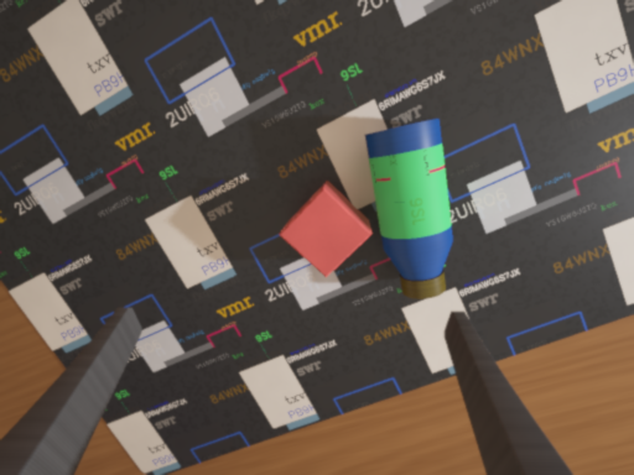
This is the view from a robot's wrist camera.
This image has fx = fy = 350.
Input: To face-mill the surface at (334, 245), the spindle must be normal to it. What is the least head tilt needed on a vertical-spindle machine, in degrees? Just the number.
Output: 0
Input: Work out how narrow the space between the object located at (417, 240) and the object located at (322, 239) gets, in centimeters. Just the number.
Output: 0.6
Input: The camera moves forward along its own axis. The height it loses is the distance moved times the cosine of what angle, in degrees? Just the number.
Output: 16
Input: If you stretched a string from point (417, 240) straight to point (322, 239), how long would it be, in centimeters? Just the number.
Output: 5.9
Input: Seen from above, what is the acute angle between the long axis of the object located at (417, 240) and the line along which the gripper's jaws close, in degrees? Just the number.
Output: 78
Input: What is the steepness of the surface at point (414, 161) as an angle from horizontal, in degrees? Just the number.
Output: 4
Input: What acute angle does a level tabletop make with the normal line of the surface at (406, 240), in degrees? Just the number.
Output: 66
